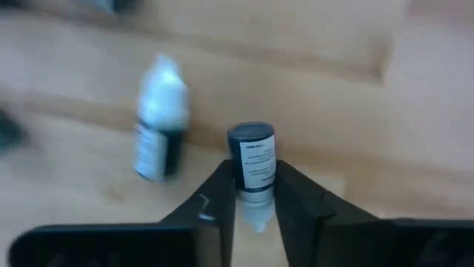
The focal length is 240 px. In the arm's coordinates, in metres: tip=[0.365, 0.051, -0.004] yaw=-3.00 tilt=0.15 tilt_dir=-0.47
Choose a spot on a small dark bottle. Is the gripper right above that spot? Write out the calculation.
Small dark bottle: at (252, 165)
Spot straight below the gripper: (259, 174)
Error right in the image ≈ -0.002 m
Error up in the image ≈ 0.011 m
Image right, in the arm's axes = (cos(yaw), sin(yaw)) = (cos(-3.00), sin(-3.00)) = (-0.990, -0.141)
Image up, in the arm's axes = (-sin(yaw), cos(yaw)) = (0.141, -0.990)
Move = error right × image right + error up × image up = -0.002 × (-0.990, -0.141) + 0.011 × (0.141, -0.990) = (0.004, -0.011) m
New position = tip + move = (0.365, 0.051) + (0.004, -0.011) = (0.369, 0.040) m
Distance to move = √(0.004² + (-0.011)²) = 0.012 m
Lined up (within 0.02 m)? 0.012 < 0.02, so yes
